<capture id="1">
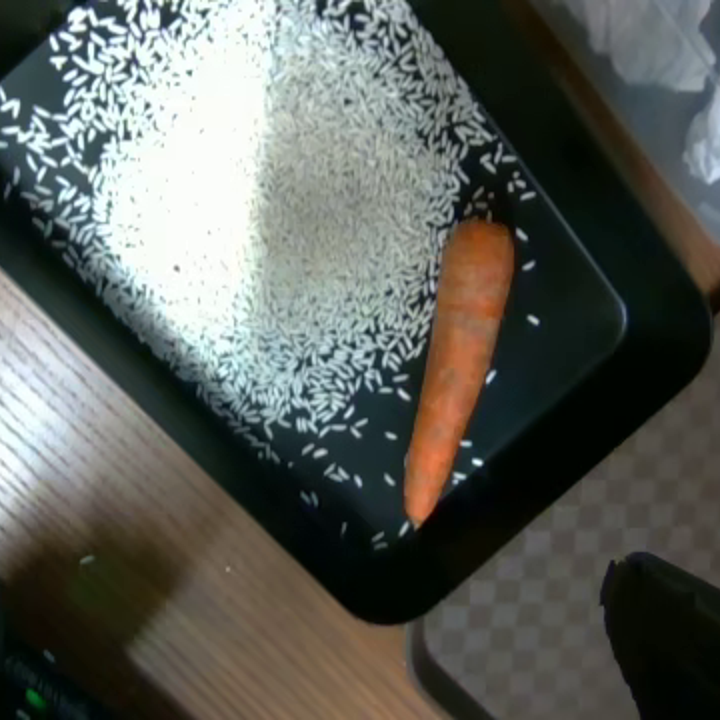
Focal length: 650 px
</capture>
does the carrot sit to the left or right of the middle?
right
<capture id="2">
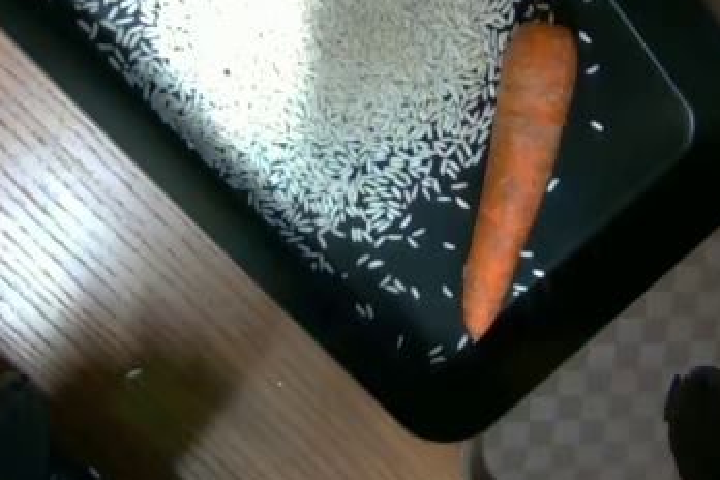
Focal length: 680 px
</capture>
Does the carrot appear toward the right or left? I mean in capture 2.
right
